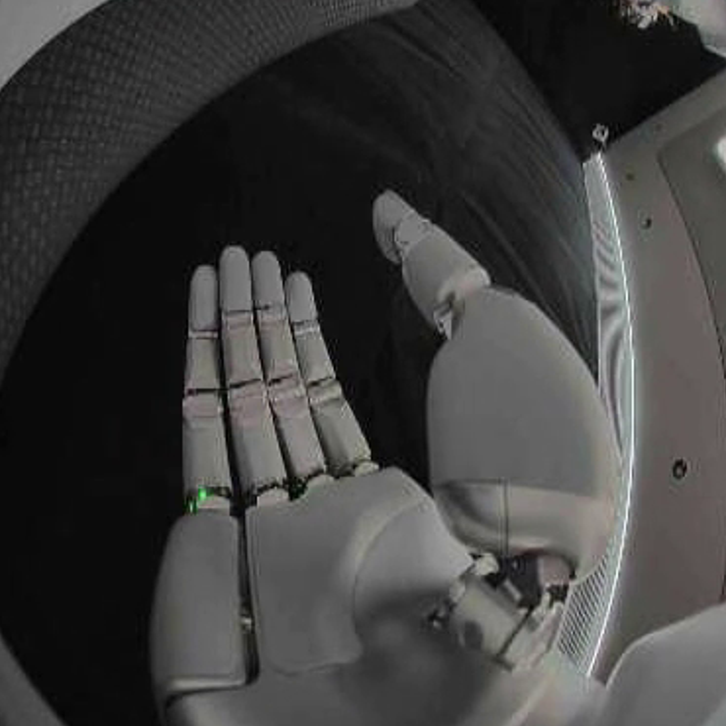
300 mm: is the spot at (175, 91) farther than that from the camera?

No.

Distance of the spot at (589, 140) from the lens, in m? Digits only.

1.572

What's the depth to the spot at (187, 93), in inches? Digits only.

6.4

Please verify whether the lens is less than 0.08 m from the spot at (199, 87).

No.

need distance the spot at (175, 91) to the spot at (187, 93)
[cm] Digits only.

1.6

